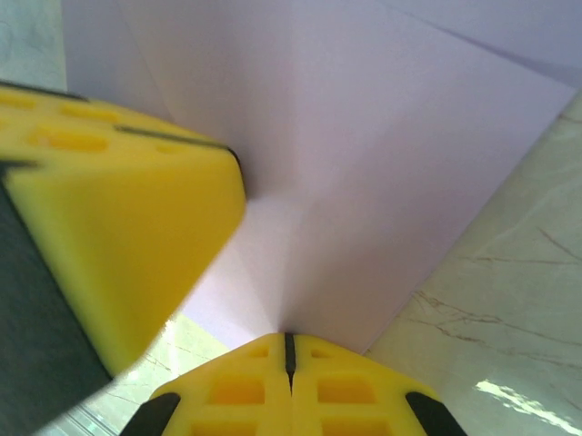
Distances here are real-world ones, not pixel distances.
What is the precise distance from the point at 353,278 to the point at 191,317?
60 mm

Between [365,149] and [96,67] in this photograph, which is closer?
[365,149]

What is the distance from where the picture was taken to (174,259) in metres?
0.06

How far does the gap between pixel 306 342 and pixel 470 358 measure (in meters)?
0.03

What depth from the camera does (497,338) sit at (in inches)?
2.52

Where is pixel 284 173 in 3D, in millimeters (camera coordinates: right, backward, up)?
(0, -71, 9)

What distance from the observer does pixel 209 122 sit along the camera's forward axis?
7.5cm

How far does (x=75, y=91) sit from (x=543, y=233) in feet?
0.35

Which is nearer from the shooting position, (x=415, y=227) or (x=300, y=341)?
(x=415, y=227)

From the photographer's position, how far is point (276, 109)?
6.6cm

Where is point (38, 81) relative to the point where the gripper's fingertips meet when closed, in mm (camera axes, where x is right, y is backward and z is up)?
(-70, -5, 73)

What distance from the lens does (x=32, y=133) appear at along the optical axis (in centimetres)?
5.0

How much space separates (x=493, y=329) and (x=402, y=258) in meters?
0.02

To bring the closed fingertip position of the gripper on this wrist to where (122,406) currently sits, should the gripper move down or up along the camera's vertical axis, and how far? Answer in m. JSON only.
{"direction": "down", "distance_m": 0.060}

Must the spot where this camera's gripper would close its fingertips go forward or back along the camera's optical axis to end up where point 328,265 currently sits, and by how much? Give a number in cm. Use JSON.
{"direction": "back", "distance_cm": 1.7}

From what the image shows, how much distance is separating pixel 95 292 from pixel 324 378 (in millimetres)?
45

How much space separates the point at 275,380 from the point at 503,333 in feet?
0.14

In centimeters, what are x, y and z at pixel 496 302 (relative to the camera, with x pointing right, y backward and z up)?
(3.6, -6.1, -1.4)

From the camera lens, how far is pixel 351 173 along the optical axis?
0.211ft

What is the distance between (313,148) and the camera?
66 millimetres

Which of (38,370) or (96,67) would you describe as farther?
(96,67)

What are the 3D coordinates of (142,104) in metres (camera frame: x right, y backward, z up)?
(-0.033, -0.082, 0.027)

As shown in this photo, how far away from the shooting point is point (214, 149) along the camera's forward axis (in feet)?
0.22

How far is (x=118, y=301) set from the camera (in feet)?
0.16

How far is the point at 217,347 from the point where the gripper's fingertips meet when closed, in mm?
30
